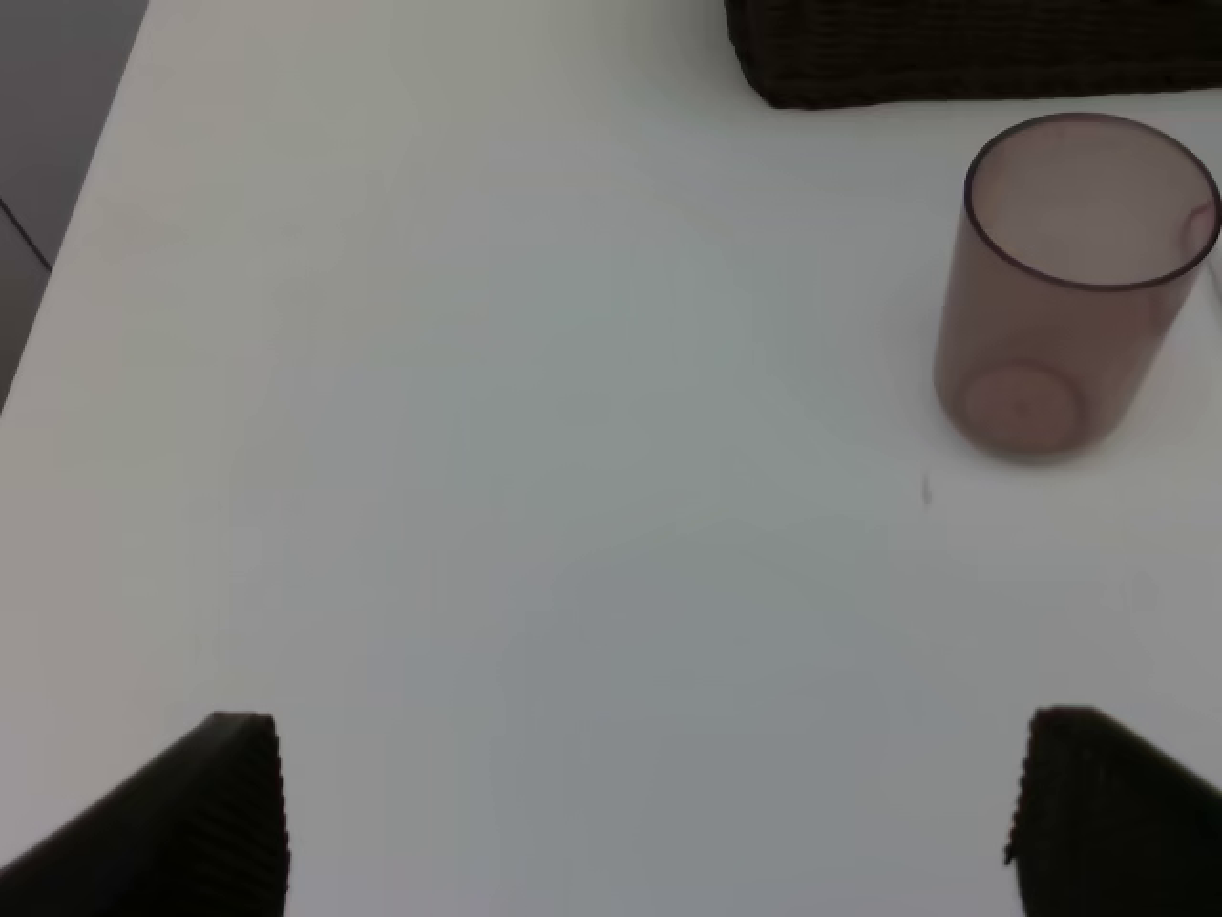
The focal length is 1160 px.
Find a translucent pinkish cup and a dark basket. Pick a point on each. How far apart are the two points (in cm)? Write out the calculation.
Translucent pinkish cup: pixel (1089, 224), depth: about 37.3 cm
Dark basket: pixel (808, 52), depth: about 46.8 cm
Gap across the image: about 11.4 cm
Depth gap = 46.8 - 37.3 = 9.5 cm
Total distance = sqrt(gap across the image^2 + depth gap^2) = sqrt(11.4^2 + 9.5^2) = 14.8 cm
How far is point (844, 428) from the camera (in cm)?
40.5
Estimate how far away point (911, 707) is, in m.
0.350
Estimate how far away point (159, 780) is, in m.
0.096
